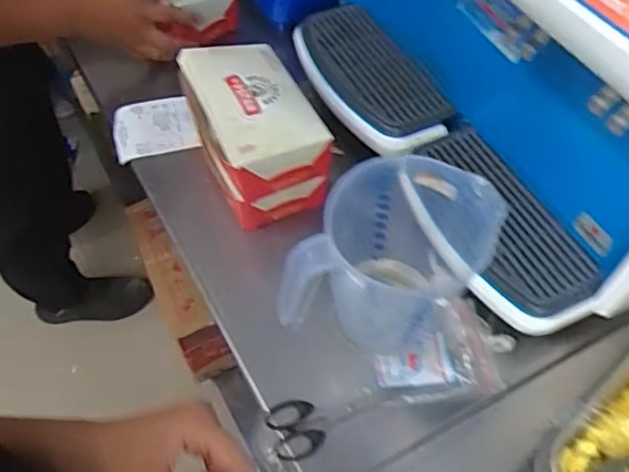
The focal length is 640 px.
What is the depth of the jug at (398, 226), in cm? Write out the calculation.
Opposite edges: (421, 155), (361, 348)
True size across the line of sight ≈ 20.5 cm
Size in the image = sqrt((421 - 361)^2 + (348 - 155)^2) = 202 px
Depth = focal length * true size / size in the image = 640 * 20.5 / 202 = 65.0 cm
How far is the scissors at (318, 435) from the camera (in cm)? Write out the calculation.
Opposite edges: (272, 406), (375, 406)
True size across the line of sight ≈ 10.5 cm
Size in the image = 375 - 272 = 103 px
Depth = focal length * true size / size in the image = 640 * 10.5 / 103 = 65.2 cm
